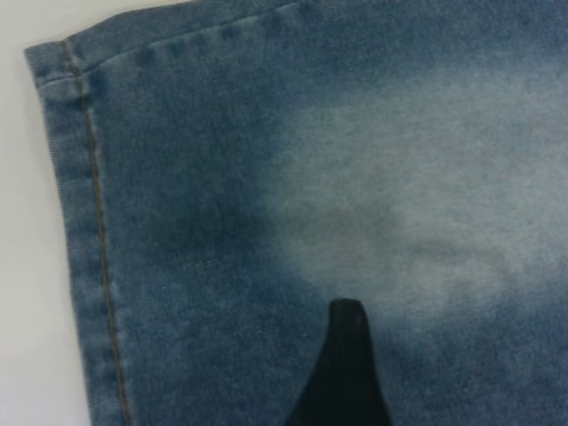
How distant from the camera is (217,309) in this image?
0.672 feet

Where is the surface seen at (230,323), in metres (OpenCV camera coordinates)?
(-0.022, 0.039, 0.203)

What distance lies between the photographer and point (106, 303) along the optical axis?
0.211 metres

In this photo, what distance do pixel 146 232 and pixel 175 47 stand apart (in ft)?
0.256

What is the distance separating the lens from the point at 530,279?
201mm

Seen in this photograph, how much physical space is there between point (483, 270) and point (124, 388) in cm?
14.0

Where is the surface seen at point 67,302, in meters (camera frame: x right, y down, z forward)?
(-0.089, 0.033, 0.219)

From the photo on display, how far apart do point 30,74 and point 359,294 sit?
0.536 feet

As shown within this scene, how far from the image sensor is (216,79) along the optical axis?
0.221 metres

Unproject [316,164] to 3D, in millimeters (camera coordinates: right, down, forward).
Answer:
(10, -21, 211)

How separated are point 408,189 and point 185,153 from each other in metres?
0.088

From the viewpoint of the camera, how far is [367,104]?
21.4 cm

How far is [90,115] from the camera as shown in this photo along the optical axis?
22.1 cm

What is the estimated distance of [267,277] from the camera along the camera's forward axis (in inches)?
8.11

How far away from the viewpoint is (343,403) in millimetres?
84

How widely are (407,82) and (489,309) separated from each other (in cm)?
9.2

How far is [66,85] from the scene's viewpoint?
223 millimetres

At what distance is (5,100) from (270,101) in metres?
0.110
